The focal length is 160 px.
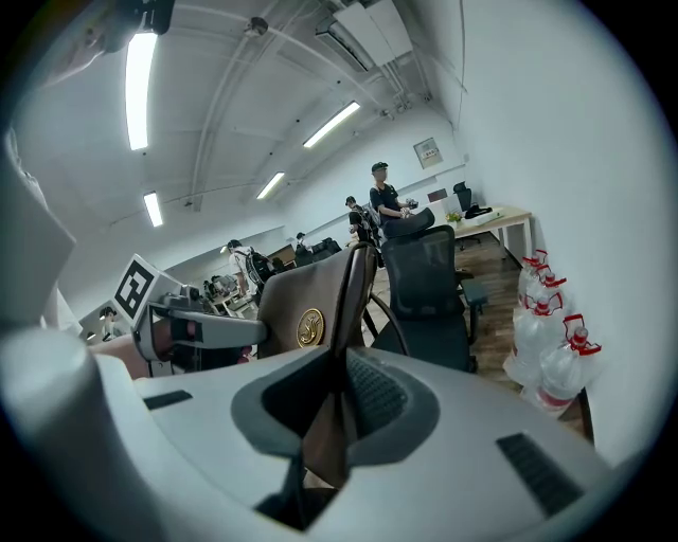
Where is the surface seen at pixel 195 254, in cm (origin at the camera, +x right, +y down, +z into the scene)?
(-393.4, -41.3, 351.7)

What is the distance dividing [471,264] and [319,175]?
4.21 metres

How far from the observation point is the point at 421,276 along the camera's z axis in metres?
0.97

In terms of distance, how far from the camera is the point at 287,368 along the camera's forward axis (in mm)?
70

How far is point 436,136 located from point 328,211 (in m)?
3.23

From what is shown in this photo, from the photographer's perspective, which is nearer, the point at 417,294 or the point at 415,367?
the point at 415,367

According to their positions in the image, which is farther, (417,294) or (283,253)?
(283,253)

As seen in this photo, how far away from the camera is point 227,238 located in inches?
163.32

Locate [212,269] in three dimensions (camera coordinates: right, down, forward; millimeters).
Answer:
(-3963, -5, 4258)

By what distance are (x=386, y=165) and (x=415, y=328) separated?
2033mm

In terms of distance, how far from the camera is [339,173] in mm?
3789

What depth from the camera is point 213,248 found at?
3875 mm

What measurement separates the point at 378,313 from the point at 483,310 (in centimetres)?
112.3

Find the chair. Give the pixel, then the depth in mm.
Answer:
[428, 285], 926 mm

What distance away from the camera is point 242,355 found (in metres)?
0.16

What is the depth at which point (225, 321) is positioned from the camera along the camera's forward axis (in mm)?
136

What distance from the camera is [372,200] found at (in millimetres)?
2008

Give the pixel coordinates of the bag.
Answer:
(307, 307)

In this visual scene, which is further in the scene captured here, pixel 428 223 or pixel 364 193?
pixel 364 193
